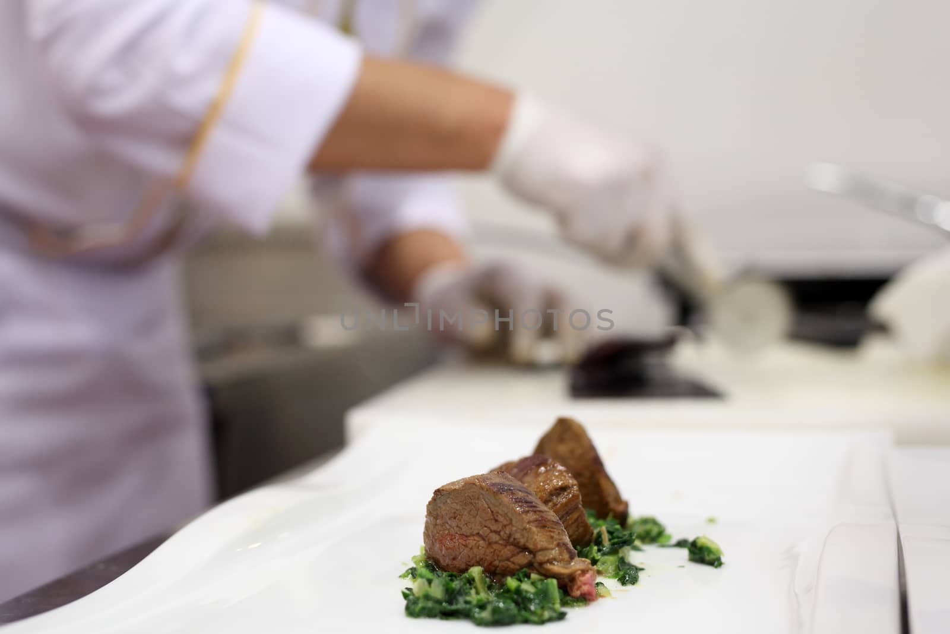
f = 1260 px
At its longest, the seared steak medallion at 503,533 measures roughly 0.069 m.
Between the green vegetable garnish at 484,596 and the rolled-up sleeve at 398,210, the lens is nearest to the green vegetable garnish.
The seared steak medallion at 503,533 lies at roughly 0.479 m from the camera.
